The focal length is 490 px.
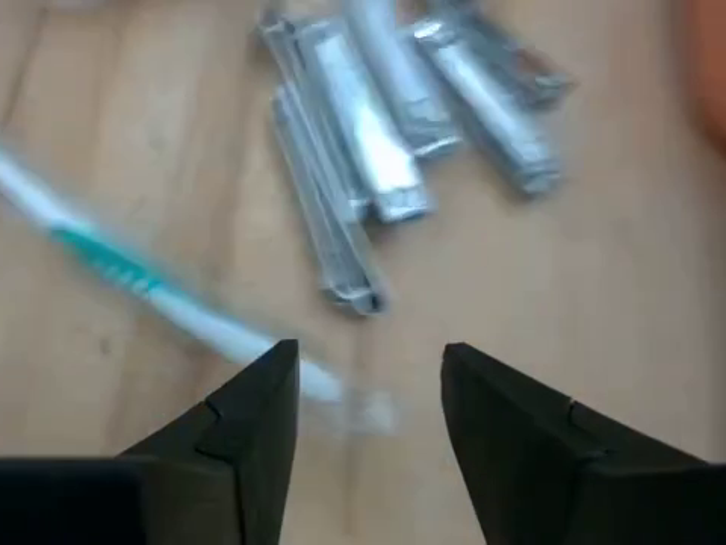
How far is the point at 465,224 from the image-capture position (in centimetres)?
17.6

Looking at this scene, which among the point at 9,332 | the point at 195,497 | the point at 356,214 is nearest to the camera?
the point at 195,497

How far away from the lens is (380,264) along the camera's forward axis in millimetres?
162

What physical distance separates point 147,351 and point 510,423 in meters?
0.101

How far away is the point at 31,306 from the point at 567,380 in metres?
0.171

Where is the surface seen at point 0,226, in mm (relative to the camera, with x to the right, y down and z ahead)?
(-101, -13, 127)

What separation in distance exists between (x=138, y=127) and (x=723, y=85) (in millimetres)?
232

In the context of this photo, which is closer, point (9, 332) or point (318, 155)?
point (9, 332)

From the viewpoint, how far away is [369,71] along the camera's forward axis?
0.172m

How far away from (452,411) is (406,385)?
0.189ft

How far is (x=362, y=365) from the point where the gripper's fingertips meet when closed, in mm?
44

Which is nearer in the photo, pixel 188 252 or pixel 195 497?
pixel 195 497

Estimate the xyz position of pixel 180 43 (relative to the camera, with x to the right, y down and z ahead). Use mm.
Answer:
(-60, -76, 156)

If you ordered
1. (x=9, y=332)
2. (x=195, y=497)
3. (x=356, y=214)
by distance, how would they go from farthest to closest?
(x=356, y=214) → (x=9, y=332) → (x=195, y=497)

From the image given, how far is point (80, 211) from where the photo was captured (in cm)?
13.5

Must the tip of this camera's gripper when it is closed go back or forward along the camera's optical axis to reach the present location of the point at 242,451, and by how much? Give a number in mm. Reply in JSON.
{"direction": "back", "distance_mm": 51}

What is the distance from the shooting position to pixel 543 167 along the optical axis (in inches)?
7.37

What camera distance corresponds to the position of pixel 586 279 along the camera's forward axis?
187 millimetres

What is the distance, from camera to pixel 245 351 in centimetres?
14.0

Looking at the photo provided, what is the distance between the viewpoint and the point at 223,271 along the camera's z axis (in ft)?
0.474

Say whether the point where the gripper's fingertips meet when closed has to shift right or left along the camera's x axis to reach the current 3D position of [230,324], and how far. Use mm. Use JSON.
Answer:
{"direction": "left", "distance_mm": 40}

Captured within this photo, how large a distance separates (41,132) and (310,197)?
0.083m

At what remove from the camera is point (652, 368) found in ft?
0.617

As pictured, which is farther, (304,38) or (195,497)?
(304,38)

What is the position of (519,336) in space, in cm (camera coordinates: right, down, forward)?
(5.3, 2.2, 17.3)

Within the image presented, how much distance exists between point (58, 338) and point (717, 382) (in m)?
0.229

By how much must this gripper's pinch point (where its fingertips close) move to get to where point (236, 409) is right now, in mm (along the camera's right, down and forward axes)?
(-19, 1, -40)
